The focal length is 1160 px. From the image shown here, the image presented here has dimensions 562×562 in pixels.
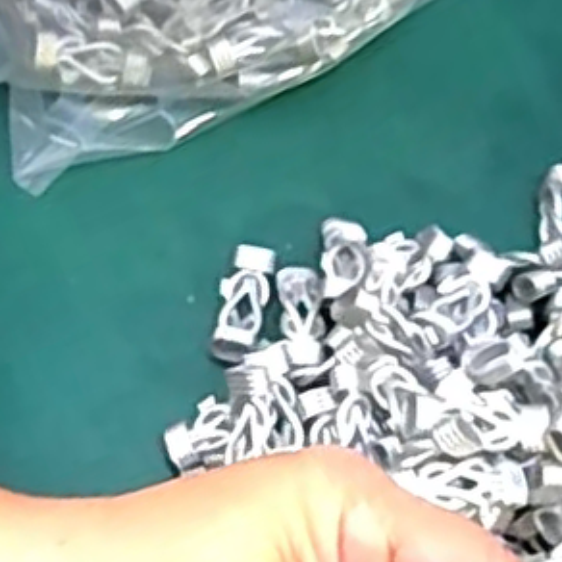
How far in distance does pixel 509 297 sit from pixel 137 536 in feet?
0.69

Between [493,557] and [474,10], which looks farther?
[474,10]

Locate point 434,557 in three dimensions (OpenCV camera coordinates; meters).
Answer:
(0.030, 0.054, 0.225)

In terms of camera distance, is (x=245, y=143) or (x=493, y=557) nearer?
(x=493, y=557)

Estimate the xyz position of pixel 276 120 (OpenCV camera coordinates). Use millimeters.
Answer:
(-2, -61, 452)

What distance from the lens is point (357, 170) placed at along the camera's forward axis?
44.2 cm

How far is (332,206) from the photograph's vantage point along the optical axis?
433 mm

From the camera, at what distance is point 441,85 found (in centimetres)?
46.4

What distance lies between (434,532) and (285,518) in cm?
3.0

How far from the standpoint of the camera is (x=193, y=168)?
17.26 inches

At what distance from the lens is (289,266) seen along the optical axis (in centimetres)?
41.3

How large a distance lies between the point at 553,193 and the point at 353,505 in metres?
0.23

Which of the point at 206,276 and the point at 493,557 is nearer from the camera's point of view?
the point at 493,557

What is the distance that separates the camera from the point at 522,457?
35.2 centimetres

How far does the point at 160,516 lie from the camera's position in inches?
9.04

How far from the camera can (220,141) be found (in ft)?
1.46

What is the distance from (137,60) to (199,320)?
0.10 metres

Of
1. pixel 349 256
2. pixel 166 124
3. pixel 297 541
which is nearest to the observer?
pixel 297 541

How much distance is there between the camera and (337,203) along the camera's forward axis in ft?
1.42

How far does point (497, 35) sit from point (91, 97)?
0.17 meters

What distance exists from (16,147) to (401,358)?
165 mm

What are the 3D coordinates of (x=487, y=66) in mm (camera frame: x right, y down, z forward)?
(81, -84, 469)

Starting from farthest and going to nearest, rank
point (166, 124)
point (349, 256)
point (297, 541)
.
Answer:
point (166, 124) > point (349, 256) > point (297, 541)
